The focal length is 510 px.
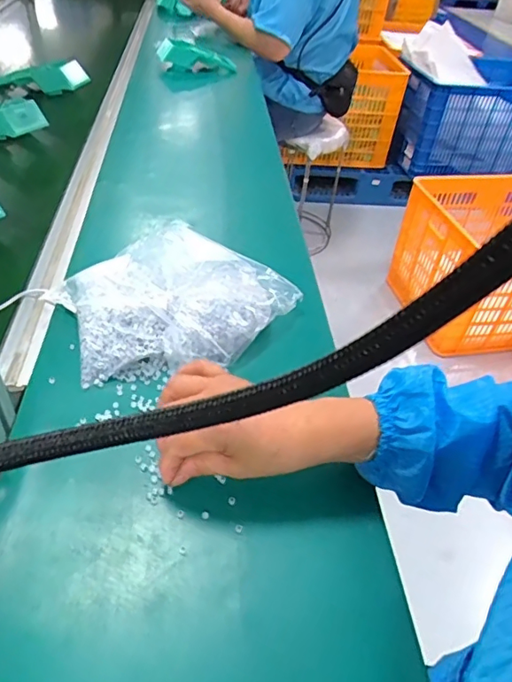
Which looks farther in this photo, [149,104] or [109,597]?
[149,104]

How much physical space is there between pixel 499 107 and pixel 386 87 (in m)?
0.494

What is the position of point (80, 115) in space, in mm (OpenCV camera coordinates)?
(-373, -478, 1076)

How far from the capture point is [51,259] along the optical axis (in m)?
0.608

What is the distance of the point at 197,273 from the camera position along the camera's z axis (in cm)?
55.0

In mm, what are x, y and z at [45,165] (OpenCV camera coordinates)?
(-353, -295, 853)

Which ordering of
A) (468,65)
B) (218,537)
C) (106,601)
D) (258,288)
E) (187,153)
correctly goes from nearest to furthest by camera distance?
(106,601) < (218,537) < (258,288) < (187,153) < (468,65)

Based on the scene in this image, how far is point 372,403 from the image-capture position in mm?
404

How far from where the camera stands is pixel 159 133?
91.2 centimetres

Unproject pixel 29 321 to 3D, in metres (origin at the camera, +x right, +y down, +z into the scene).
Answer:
(-0.238, -0.021, 0.535)

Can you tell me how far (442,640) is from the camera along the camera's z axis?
48.9cm

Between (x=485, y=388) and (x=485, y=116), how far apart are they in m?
2.201

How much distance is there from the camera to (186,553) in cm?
36.6

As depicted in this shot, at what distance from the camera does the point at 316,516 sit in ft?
1.305

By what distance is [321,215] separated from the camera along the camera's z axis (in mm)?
2374

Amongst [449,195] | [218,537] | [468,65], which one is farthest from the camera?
[468,65]

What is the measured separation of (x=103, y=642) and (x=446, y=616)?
34.1 cm

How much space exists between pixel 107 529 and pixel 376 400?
0.737 feet

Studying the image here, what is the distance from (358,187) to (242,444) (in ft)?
7.583

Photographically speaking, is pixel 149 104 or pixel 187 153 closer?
pixel 187 153

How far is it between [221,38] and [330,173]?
0.926 meters

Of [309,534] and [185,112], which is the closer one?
[309,534]

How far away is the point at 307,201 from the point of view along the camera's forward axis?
2386 mm
